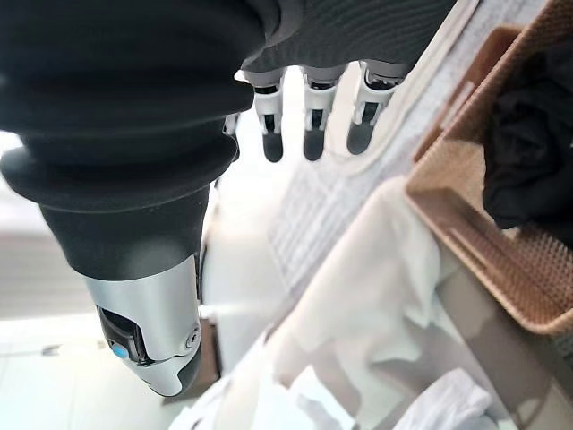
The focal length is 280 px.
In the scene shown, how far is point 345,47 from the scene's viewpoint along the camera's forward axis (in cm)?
10.4

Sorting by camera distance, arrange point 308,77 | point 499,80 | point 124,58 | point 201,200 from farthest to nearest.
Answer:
point 499,80 → point 308,77 → point 201,200 → point 124,58

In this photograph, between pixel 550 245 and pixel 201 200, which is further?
pixel 550 245

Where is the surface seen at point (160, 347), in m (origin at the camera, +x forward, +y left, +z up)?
(0.072, 0.029, -0.031)

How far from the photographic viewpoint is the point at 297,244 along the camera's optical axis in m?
1.254

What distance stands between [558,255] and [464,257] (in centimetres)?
12.8

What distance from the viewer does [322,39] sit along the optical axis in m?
0.100

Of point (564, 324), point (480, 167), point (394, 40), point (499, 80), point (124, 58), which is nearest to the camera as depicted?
point (124, 58)

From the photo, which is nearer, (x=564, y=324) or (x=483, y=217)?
(x=564, y=324)

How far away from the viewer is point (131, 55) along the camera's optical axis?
0.142ft

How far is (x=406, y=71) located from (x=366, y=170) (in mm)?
834

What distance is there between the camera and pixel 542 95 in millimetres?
358

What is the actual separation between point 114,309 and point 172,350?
0.064ft

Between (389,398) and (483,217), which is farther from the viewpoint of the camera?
(483,217)

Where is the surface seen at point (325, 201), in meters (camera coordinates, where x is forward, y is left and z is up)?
(1.092, -0.202, 0.104)

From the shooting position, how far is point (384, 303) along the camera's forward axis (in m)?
0.432

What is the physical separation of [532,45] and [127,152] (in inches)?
20.69

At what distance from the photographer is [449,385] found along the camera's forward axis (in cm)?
38.5

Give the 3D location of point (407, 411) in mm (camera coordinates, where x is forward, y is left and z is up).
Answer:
(357, -170, -233)

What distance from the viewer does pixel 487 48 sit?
0.514 meters

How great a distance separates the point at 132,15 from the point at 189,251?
1.80 inches

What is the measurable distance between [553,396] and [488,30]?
0.724m

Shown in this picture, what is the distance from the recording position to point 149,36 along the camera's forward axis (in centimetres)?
4.3
